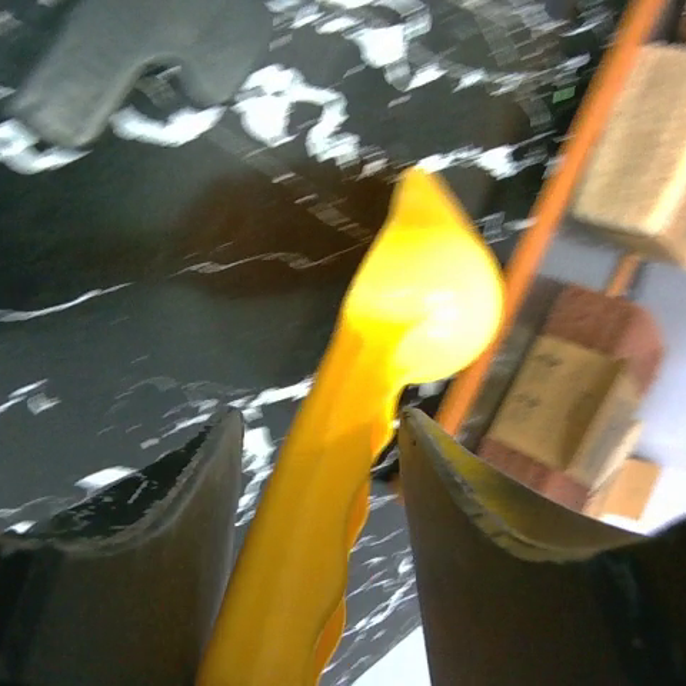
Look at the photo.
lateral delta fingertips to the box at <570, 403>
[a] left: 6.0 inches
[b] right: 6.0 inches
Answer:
b
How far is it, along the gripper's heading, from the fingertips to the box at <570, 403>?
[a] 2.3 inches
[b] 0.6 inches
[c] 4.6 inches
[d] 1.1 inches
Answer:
c
